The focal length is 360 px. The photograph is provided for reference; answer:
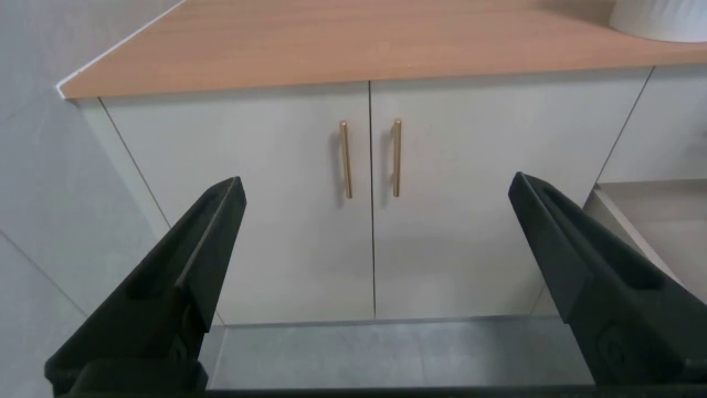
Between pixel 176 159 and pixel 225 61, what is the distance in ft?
0.557

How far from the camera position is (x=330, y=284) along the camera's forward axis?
793 mm

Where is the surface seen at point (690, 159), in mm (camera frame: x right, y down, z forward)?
(541, -71, 568)

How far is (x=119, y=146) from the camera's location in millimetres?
542

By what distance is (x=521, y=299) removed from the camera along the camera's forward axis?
844mm

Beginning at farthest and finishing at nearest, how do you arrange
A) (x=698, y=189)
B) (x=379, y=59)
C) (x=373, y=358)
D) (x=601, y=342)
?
(x=373, y=358)
(x=698, y=189)
(x=379, y=59)
(x=601, y=342)

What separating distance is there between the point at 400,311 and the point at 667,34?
27.51 inches

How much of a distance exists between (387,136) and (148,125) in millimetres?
343

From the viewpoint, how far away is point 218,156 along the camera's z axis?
552 mm

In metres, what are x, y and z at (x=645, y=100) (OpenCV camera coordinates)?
(0.406, -0.144, 0.491)

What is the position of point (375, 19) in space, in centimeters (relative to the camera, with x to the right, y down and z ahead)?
(4.2, -33.2, 64.6)

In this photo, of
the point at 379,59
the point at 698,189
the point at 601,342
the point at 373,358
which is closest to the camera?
the point at 601,342

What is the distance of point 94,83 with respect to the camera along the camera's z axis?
474mm

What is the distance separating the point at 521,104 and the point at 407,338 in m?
0.711

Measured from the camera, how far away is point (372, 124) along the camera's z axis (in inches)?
20.16

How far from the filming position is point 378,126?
515 millimetres

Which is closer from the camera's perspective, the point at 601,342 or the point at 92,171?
the point at 601,342

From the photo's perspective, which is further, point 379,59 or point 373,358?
point 373,358

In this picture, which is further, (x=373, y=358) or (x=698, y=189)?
(x=373, y=358)

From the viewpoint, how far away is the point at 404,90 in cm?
47.5

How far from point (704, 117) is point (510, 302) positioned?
511 millimetres

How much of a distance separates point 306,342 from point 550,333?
66.6cm

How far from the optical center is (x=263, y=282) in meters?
0.786
